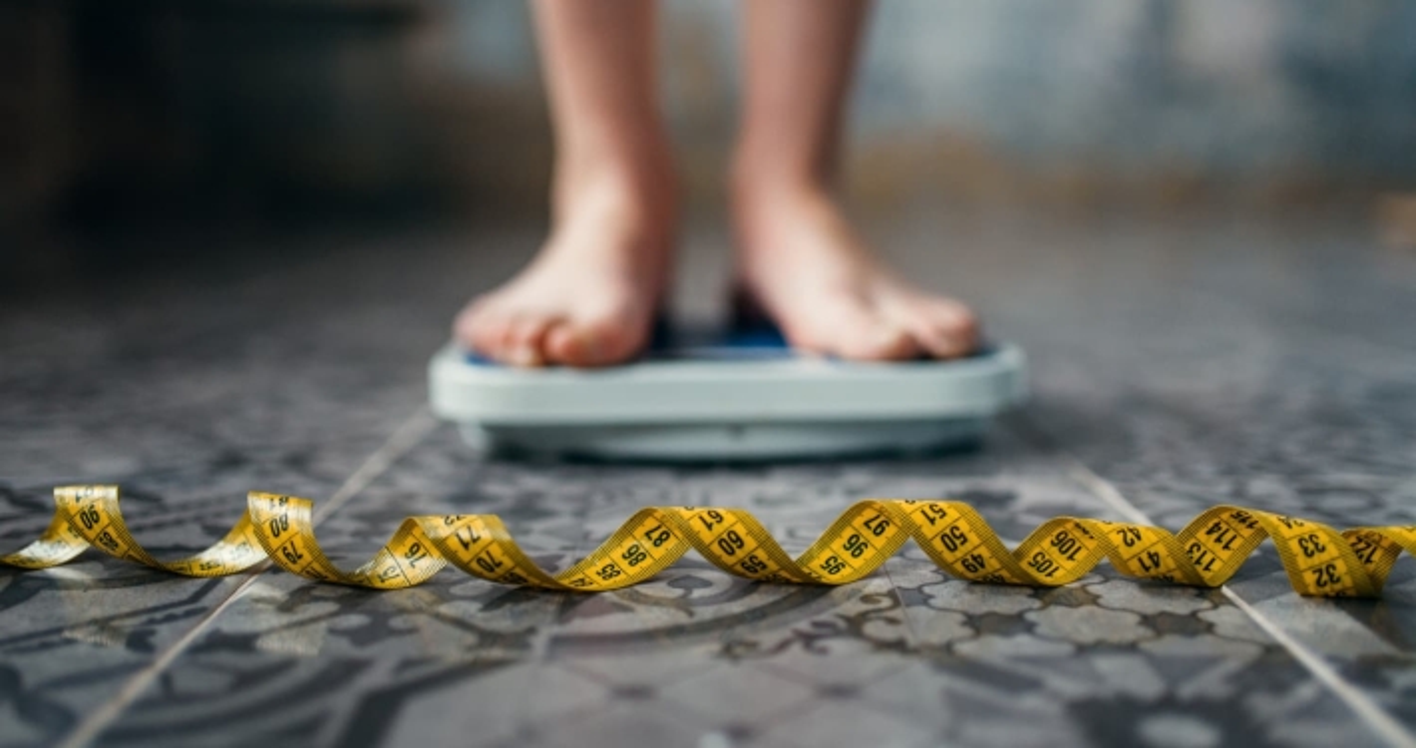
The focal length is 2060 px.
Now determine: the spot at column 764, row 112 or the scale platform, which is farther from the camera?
That would be the spot at column 764, row 112.
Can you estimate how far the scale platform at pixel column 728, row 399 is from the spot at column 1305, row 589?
My estimate is 28.7 centimetres.
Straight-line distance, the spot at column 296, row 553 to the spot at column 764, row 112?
About 42.7 centimetres apart.
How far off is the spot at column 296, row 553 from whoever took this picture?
The camera is 78.7 centimetres from the spot at column 296, row 553.
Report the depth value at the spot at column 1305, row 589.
The spot at column 1305, row 589 sits about 76.7 centimetres away.
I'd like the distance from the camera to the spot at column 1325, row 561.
Its depth is about 77.1 centimetres.
